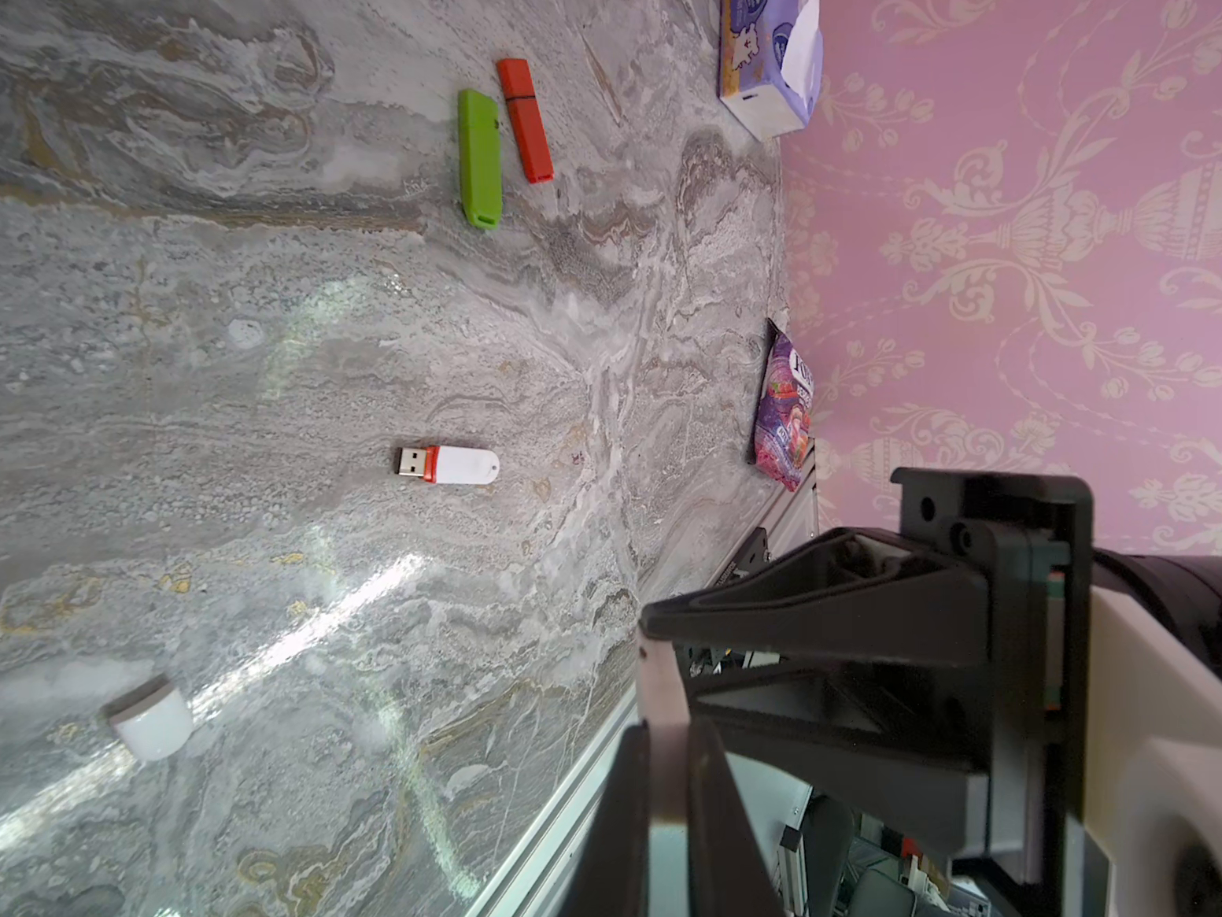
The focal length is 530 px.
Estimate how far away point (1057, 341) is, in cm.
59.5
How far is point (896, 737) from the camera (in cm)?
12.7
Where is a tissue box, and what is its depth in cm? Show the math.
Location: (773, 41)
Endpoints: (720, 62), (821, 62)
Apparent span = 821 − 720 = 101 px
True span ≈ 9.1 cm
Depth = focal length × true span / apparent span = 530 × 9.1 / 101 = 47.8 cm
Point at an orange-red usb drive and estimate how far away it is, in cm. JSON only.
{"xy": [511, 68], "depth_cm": 27.4}
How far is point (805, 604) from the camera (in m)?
0.129
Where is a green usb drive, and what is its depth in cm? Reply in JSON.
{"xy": [479, 110], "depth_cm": 25.9}
